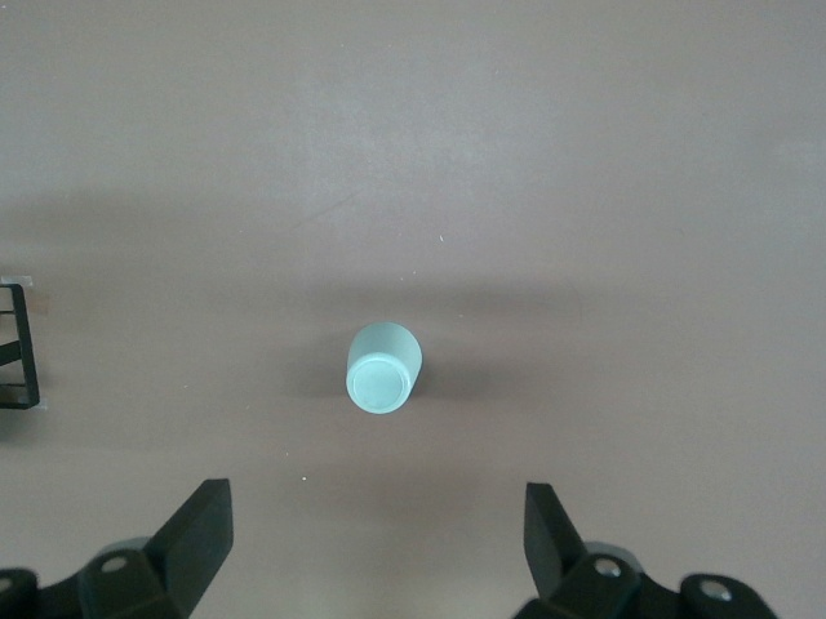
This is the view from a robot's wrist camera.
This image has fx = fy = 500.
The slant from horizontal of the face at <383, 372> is 7°.
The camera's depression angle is 78°.
